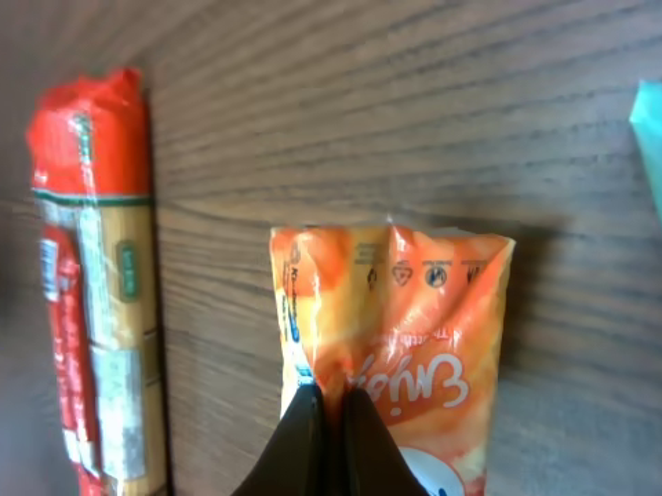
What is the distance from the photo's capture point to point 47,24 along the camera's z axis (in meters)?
0.299

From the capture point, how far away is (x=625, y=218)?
11.2cm

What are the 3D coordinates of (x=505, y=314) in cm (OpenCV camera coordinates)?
(5.3, 2.0, 13.5)

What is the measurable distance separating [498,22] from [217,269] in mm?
160

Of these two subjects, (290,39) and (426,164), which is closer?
(426,164)

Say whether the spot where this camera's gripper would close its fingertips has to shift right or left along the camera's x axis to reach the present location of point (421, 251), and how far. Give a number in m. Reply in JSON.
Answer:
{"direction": "right", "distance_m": 0.018}

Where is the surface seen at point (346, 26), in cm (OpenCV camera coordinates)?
(0.6, -7.8, 15.6)

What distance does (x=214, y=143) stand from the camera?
20.9 cm

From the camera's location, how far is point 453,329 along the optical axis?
0.099 meters

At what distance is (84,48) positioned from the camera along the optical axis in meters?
0.273

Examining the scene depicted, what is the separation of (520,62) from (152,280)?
0.212m

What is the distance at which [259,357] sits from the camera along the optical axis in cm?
21.1

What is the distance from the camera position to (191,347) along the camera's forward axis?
246mm

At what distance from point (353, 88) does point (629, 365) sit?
12.0 cm

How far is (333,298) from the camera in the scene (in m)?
0.091

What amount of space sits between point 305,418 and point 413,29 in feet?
0.399

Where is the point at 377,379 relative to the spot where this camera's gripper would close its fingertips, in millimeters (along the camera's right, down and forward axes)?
(8, -6, 0)

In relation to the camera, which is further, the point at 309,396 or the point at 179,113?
the point at 179,113

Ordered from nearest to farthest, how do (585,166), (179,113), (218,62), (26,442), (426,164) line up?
(585,166), (426,164), (218,62), (179,113), (26,442)

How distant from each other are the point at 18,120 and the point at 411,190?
0.351 metres

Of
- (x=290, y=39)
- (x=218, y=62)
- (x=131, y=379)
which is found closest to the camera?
(x=290, y=39)

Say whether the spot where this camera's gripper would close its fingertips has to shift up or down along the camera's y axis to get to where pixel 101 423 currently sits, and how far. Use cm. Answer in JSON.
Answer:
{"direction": "down", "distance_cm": 6.6}

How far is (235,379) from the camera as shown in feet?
0.741

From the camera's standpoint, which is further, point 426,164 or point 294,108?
point 294,108

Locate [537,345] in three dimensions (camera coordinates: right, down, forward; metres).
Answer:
(0.061, 0.029, 0.131)

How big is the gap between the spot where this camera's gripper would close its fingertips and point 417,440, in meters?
0.019

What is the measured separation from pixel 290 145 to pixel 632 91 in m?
0.116
